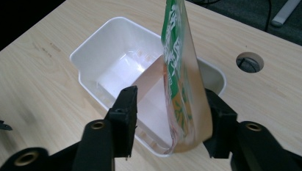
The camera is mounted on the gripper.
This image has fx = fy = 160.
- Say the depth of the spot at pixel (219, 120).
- 71 millimeters
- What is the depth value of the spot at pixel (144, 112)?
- 301 millimeters
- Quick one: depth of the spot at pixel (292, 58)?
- 301 millimeters
